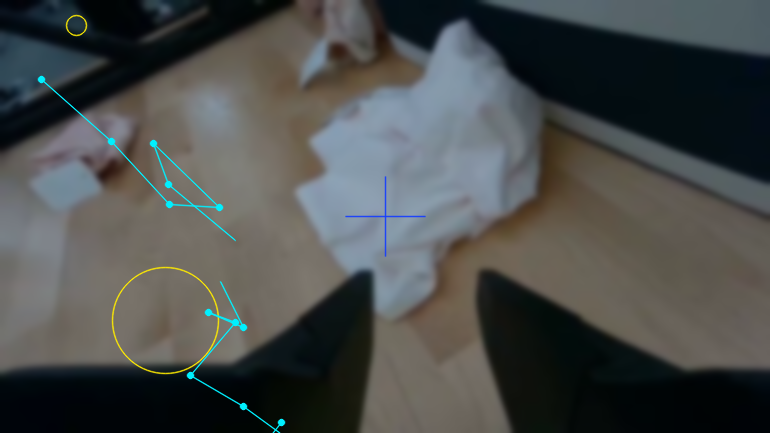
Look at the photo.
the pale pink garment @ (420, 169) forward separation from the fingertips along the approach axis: 11.8 cm
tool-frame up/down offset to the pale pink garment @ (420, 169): Up: 0.5 cm
